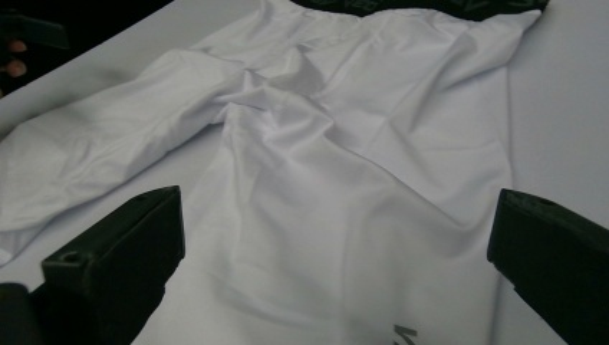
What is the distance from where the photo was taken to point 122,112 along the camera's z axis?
0.34 meters

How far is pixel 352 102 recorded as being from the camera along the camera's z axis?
0.24m

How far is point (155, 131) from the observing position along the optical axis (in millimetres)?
273

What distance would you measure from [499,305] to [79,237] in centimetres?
15.5

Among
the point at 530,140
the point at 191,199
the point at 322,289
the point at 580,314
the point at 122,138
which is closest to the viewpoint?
the point at 580,314

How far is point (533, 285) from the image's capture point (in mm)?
74

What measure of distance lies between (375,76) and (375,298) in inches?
7.01

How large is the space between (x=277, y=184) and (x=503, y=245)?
5.81 inches

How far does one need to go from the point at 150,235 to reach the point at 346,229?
0.397 ft

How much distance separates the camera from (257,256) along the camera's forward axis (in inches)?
7.06

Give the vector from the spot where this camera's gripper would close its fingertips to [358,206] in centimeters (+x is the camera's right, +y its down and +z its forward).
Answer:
(2.3, 1.3, 7.0)

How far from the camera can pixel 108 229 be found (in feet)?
0.22

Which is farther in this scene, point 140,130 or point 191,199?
point 140,130

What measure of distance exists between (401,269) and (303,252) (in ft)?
0.17

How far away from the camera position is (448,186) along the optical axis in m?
0.18

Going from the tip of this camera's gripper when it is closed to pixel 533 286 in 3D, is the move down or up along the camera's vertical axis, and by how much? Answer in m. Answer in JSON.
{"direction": "down", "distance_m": 0.021}

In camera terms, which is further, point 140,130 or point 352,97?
point 140,130

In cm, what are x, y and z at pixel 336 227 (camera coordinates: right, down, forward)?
(1.9, 3.2, 17.9)

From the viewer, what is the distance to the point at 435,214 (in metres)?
0.17

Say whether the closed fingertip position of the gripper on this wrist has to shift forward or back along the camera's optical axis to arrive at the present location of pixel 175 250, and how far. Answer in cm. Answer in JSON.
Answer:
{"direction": "back", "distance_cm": 2.8}

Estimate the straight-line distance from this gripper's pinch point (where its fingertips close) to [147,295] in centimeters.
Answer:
6.5

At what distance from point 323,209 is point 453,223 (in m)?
0.07

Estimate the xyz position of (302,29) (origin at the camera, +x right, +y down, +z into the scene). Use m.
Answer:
(-0.002, -0.163, 0.356)

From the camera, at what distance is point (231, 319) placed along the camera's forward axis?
15.9 cm

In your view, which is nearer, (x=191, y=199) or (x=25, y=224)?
(x=191, y=199)

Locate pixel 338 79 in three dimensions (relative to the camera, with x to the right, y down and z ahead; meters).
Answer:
(0.029, -0.078, 0.265)

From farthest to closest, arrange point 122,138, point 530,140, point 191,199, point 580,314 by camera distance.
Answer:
point 122,138
point 191,199
point 530,140
point 580,314
